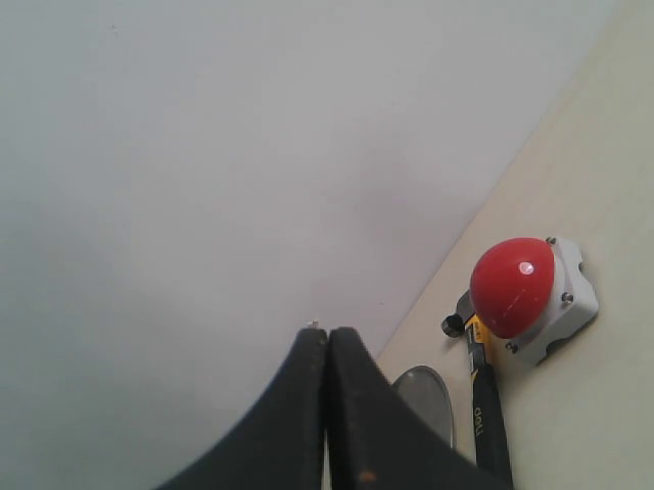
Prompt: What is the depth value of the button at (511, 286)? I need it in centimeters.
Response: I'd say 41.2 cm.

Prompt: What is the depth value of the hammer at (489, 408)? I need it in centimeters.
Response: I'd say 44.2 cm.

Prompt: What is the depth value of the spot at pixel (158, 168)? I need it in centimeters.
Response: I'd say 64.4 cm.

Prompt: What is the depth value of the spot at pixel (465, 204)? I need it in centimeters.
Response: I'd say 67.8 cm.

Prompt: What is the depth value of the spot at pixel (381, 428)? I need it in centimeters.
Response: I'd say 7.6 cm.

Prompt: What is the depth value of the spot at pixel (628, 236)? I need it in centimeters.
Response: I'd say 39.5 cm.

